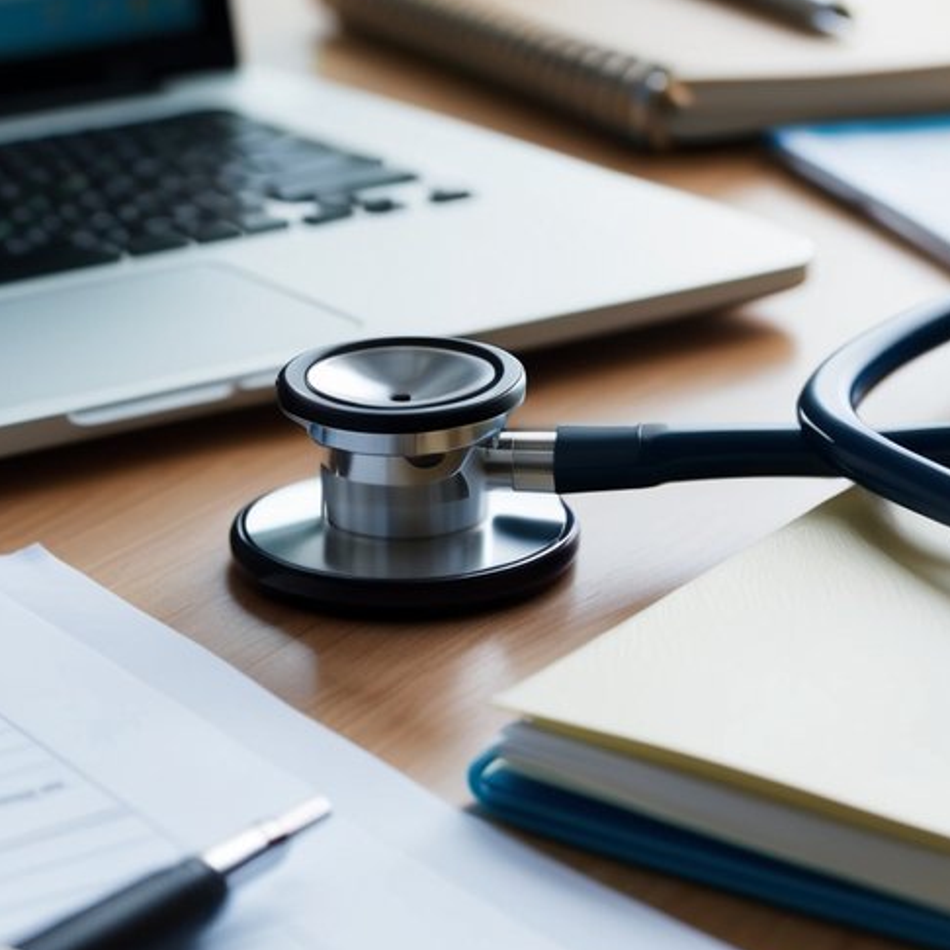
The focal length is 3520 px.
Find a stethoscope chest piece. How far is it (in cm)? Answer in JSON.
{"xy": [403, 485], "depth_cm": 56.7}
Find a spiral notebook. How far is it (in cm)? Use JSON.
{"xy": [722, 45], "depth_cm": 82.4}
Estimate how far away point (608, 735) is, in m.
0.50
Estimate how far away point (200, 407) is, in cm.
62.3
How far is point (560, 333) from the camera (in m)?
0.65
